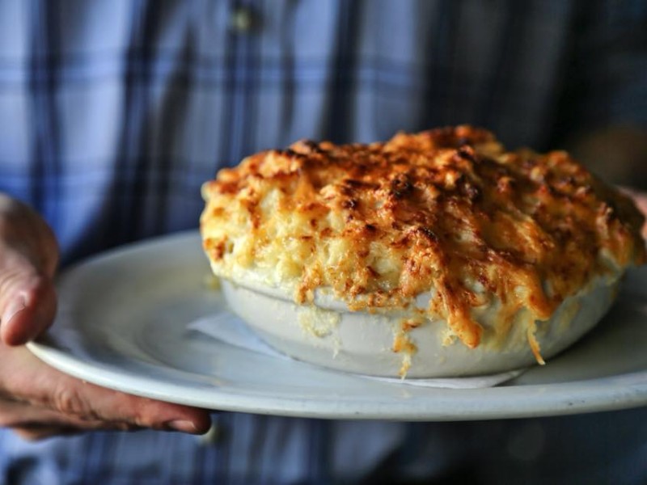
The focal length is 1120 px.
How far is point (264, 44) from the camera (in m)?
0.644
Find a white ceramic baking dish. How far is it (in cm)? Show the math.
Pixel: (380, 334)
Opposite edges: (231, 308), (587, 331)
Size in pixels = √((587 - 231)² + (331 - 308)²) = 357 px
True size ≈ 13.9 cm
Distance = focal length × true size / size in pixels = 1120 × 13.9 / 357 = 43.6 cm
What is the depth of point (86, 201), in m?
0.643
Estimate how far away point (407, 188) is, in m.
0.449
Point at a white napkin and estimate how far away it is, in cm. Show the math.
Pixel: (250, 342)
Opposite edges: (189, 325), (512, 378)
Size in pixels = √((512 - 189)² + (378 - 325)²) = 327 px
True size ≈ 14.2 cm
Distance = focal length × true size / size in pixels = 1120 × 14.2 / 327 = 48.6 cm
